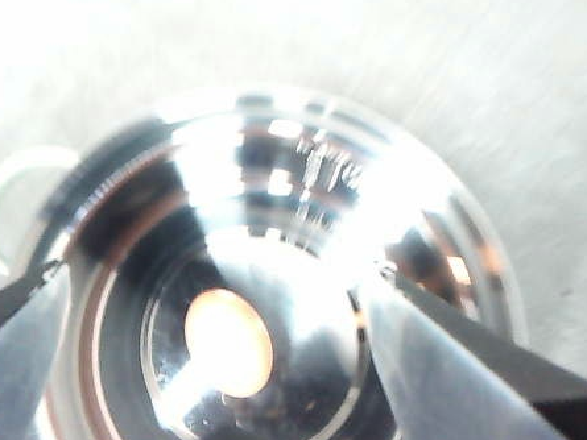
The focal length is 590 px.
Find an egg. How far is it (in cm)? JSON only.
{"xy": [228, 340], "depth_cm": 36.2}
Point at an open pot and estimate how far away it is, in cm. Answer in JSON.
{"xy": [281, 281], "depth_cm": 36.9}
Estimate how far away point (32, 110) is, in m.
0.461
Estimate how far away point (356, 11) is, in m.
0.477
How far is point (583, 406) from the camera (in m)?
0.070
